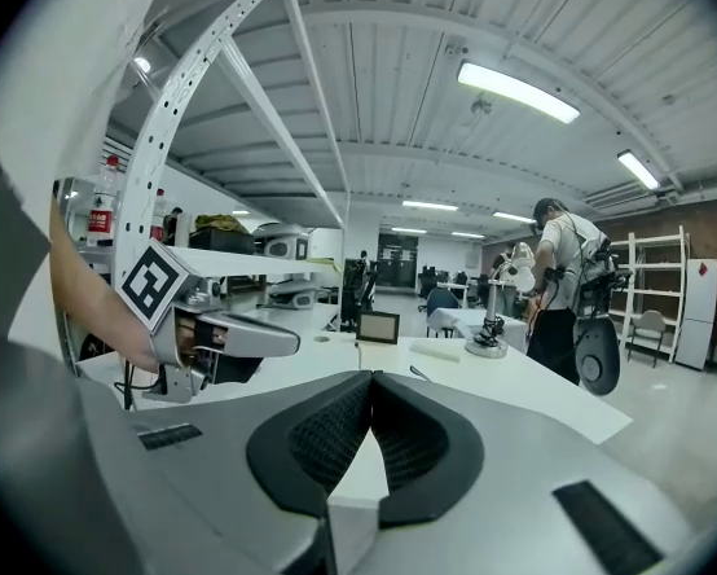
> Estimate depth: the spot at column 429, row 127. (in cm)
The camera is 193 centimetres from the spot at column 429, row 127.
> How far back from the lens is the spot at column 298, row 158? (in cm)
I'd say 66 centimetres.
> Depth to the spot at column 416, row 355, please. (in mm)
The camera is 578 millimetres from the spot at column 416, row 355.
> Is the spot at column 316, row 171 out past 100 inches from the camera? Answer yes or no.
No
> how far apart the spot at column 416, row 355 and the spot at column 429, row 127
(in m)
My estimate is 2.71 metres.
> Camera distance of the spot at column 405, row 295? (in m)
Maybe 4.50 metres.
